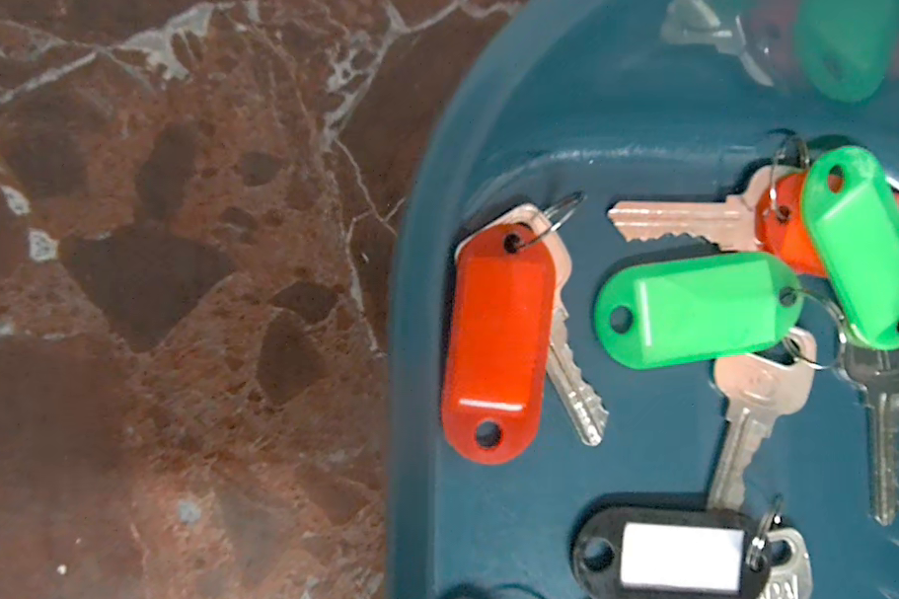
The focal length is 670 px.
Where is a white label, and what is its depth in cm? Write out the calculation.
Location: (671, 556)
Opposite edges: (621, 553), (743, 562)
Apparent size = √((743 − 621)² + (562 − 553)²) = 122 px
Actual size ≈ 3.0 cm
Distance from the camera = focal length × actual size ÷ apparent size = 670 × 3.0 ÷ 122 = 16.5 cm
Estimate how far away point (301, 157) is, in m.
0.142
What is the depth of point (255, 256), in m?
0.141
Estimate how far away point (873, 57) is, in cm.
11.9
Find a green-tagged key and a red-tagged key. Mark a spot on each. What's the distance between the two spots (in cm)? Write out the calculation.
Green-tagged key: at (698, 309), depth ≈ 14.8 cm
Red-tagged key: at (500, 300), depth ≈ 14.1 cm
Offset in the image plane ≈ 4.5 cm
Depth offset = 14.8 − 14.1 = 0.7 cm
Total distance = √(offset in the image plane² + depth offset²) = √(4.5² + 0.7²) = 4.6 cm
